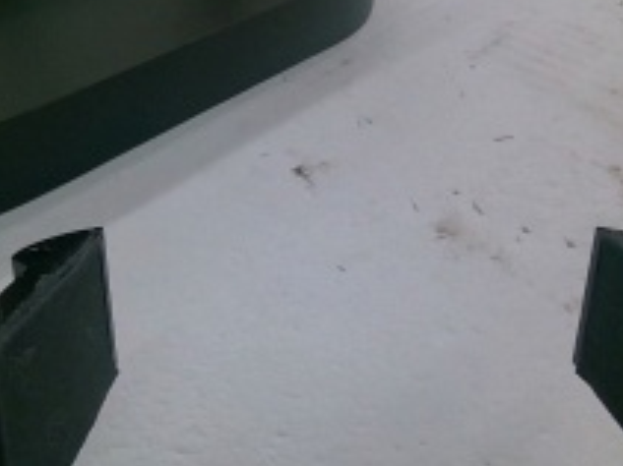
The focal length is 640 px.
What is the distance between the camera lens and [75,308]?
8.7 cm

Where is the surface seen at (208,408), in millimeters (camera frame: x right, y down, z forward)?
(-25, 42, 150)

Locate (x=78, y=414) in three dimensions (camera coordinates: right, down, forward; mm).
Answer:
(-32, 25, 86)

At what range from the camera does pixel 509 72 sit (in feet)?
0.918

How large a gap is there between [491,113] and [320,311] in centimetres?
12.5

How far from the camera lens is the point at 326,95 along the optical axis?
0.253 metres

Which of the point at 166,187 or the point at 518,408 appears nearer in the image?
the point at 518,408

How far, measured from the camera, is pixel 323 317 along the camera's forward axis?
17.4 centimetres

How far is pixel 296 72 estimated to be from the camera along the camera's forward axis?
262 millimetres

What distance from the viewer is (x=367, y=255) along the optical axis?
0.193 m

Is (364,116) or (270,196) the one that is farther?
(364,116)

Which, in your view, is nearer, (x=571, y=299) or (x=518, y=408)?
(x=518, y=408)

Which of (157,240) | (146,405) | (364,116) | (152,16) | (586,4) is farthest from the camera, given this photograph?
(586,4)

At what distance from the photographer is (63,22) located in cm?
26.9

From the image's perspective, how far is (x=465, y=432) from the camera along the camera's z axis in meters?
0.153

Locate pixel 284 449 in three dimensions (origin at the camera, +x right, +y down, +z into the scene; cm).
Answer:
(-0.6, 5.0, 14.5)

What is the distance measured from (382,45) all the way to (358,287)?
14.3cm

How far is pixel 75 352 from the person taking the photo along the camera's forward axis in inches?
3.41

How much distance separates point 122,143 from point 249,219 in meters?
0.052

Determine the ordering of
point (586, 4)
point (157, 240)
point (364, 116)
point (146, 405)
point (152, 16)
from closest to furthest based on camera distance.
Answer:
point (146, 405), point (157, 240), point (364, 116), point (152, 16), point (586, 4)

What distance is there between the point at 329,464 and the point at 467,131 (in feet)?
0.481

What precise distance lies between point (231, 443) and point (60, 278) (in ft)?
0.247

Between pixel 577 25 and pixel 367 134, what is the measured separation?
6.07 inches
